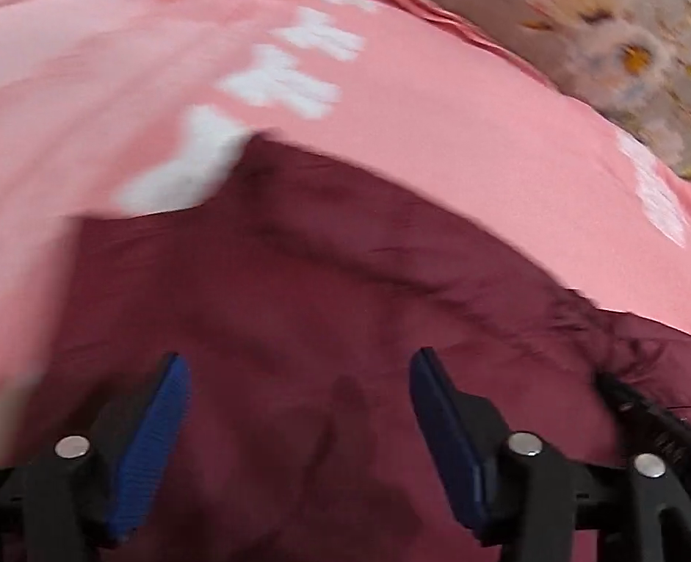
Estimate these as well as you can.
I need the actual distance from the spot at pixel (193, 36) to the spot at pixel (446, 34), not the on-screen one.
40.5 cm
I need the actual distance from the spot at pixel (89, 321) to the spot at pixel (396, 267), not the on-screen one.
12.8 cm
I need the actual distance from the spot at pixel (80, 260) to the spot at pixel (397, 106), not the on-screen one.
35.6 cm
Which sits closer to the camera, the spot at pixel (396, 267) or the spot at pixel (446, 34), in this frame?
the spot at pixel (396, 267)
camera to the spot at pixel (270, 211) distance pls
18.8 cm
